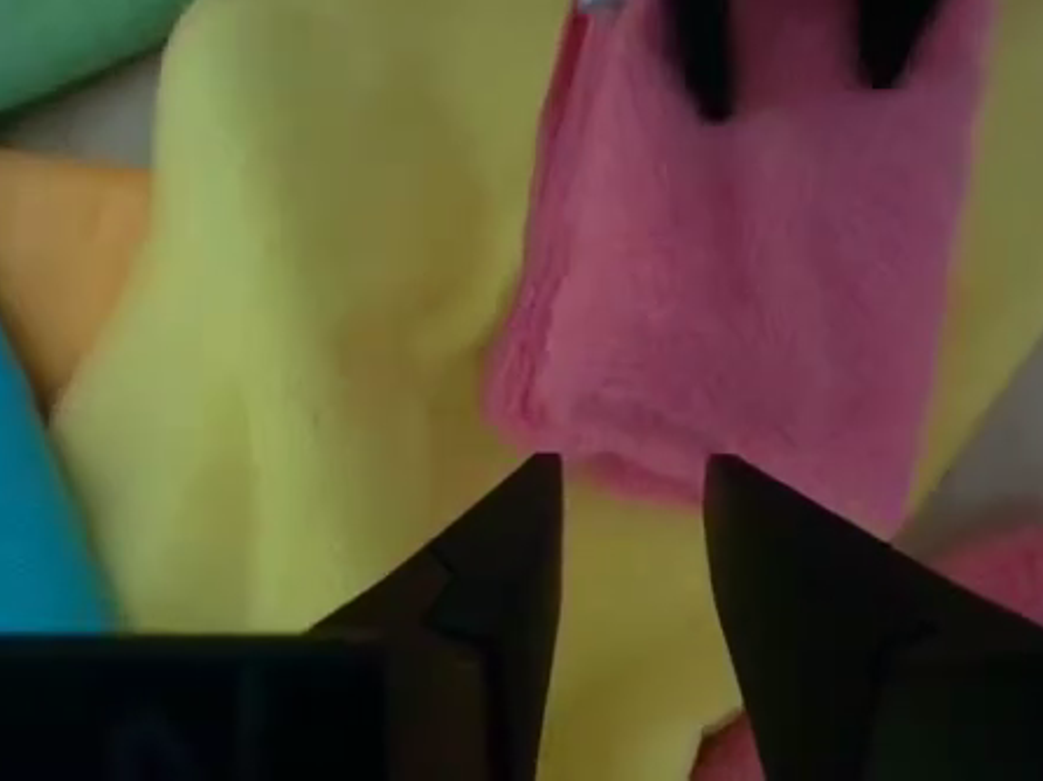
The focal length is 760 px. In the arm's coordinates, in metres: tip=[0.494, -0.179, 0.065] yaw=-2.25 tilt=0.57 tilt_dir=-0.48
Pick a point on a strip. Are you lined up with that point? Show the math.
Strip: pixel (342, 384)
Going straight down, the gripper lands at: (657, 508)
Error right in the image ≈ -0.060 m
Error up in the image ≈ 0.023 m
Image right, in the arm's axes = (cos(yaw), sin(yaw)) = (cos(-2.25), sin(-2.25)) = (-0.628, -0.778)
Image up, in the arm's axes = (-sin(yaw), cos(yaw)) = (0.778, -0.628)
Move = error right · image right + error up · image up = -0.060 · (-0.628, -0.778) + 0.023 · (0.778, -0.628) = (0.056, 0.032) m
Goal = tip + move = (0.494, -0.179) + (0.056, 0.032) = (0.550, -0.147) m
Distance to move = √(0.056² + 0.032²) = 0.064 m
Lined up (within 0.02 m)? 0.064 ≥ 0.02, so no
